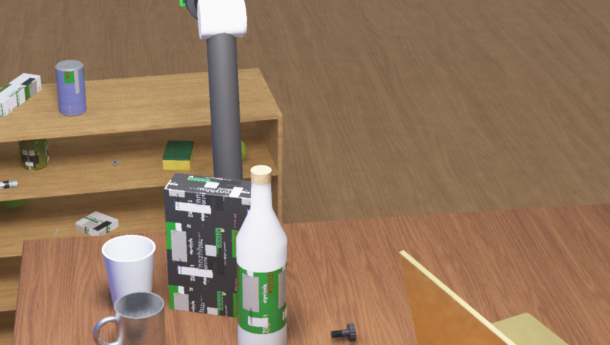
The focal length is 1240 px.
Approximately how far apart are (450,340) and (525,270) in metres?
0.403

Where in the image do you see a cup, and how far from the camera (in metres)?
(129, 264), 1.935 metres

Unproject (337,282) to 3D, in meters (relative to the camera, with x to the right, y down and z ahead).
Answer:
(0.055, 0.187, 2.094)

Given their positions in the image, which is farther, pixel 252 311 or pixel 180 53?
pixel 180 53

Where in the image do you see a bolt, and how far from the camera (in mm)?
(345, 333), 1929 mm

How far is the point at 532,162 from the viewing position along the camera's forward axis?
451.2cm

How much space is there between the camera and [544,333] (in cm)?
194.4

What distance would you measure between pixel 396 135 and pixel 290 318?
2762 millimetres

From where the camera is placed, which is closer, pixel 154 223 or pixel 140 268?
pixel 140 268

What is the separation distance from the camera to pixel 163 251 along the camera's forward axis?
218.0 centimetres

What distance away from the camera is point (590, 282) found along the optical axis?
2103 mm

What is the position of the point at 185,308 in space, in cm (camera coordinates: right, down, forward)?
(-19.4, 22.1, 200.9)

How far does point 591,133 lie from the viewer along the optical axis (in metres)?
4.740

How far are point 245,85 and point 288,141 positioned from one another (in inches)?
59.76

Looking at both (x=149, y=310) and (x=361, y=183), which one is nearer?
(x=149, y=310)

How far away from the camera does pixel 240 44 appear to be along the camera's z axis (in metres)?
5.555

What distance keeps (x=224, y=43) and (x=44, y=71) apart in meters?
3.418

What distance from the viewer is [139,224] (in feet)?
10.208

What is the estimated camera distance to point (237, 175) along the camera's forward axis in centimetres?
202.4
